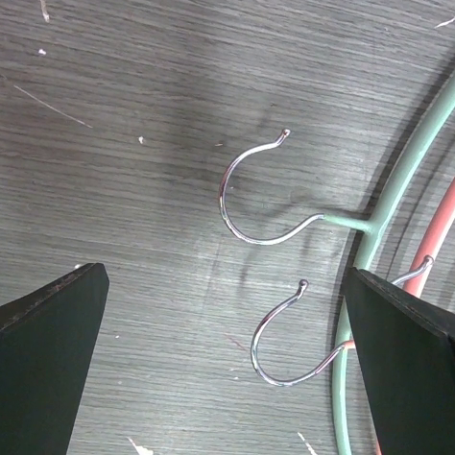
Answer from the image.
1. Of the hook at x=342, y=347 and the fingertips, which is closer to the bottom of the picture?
The hook at x=342, y=347.
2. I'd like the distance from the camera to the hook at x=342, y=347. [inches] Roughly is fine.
8 in.
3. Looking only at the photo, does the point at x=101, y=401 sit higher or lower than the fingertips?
Lower.
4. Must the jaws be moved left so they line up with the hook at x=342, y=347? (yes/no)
No.
